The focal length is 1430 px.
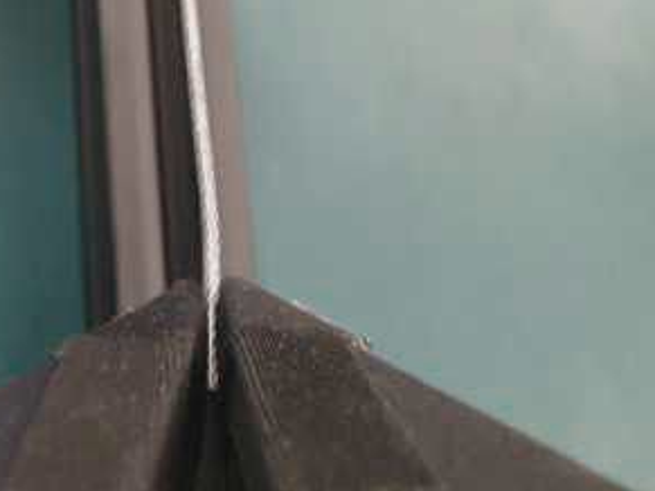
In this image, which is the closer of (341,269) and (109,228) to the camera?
(109,228)

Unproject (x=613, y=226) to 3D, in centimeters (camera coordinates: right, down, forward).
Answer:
(5.0, -0.3, 26.0)

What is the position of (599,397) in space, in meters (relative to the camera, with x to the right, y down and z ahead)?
(0.045, 0.025, 0.245)

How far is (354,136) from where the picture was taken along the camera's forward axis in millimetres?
248

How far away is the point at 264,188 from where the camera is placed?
23.8cm

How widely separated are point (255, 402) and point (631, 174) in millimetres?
157

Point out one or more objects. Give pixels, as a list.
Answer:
- wire (196,79)

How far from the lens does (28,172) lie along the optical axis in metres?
0.22

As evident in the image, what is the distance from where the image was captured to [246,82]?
0.802 ft

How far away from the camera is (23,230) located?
219 millimetres

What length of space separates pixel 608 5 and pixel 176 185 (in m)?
0.12

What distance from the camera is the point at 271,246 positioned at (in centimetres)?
23.4

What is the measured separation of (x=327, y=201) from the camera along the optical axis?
24.1 centimetres

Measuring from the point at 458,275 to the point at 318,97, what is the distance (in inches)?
1.52

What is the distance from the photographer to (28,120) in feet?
0.74

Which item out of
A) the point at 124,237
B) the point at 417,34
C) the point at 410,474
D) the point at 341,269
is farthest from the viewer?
the point at 417,34

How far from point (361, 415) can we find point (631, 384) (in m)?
0.14

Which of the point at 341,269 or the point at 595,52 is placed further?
the point at 595,52
